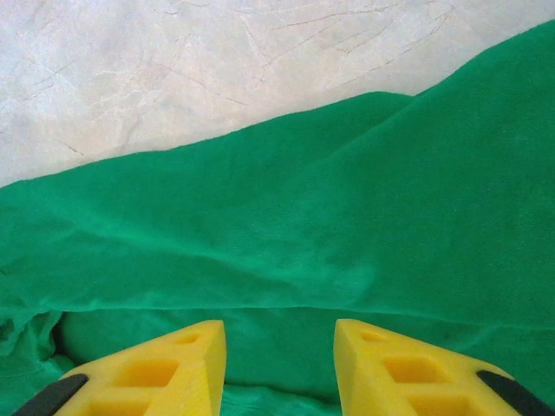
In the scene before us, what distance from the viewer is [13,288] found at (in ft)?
0.88

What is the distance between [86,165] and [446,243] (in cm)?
22.9

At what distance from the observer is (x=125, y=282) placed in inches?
8.86

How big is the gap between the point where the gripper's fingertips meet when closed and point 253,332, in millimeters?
102

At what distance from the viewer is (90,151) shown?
23.8cm

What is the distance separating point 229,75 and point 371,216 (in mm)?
108

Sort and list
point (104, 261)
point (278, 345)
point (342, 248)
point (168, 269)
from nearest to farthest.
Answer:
point (342, 248) → point (278, 345) → point (168, 269) → point (104, 261)

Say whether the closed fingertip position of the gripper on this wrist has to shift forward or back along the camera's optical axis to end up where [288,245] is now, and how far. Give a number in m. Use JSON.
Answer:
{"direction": "forward", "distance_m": 0.076}

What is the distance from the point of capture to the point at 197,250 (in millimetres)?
201

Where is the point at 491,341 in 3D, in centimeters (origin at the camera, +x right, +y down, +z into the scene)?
(9.1, 5.5, 14.0)

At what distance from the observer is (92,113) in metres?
0.23

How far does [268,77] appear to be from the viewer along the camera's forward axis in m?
0.18

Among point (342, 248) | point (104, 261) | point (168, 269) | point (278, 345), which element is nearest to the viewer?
point (342, 248)

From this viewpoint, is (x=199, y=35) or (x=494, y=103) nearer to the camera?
(x=494, y=103)

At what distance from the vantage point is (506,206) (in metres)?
0.13

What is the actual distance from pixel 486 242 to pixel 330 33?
11.7 centimetres

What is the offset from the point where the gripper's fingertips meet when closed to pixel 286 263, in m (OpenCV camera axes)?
(0.005, -0.008, 0.077)

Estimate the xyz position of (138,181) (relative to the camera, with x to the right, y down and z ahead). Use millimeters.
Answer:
(-86, -18, 217)

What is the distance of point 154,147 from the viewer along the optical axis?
21.3 centimetres

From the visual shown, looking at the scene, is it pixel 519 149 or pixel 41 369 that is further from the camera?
pixel 41 369

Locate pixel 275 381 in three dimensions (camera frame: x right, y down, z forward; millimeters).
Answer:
(1, 94, 184)

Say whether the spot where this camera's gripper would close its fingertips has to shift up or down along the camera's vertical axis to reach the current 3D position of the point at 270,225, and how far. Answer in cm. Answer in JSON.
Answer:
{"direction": "up", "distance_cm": 2.7}

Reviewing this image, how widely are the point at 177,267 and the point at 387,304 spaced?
122 mm

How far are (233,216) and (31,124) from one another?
0.20 m

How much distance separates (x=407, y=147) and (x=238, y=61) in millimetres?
101

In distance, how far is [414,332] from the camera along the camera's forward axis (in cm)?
15.3

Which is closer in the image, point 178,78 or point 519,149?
point 519,149
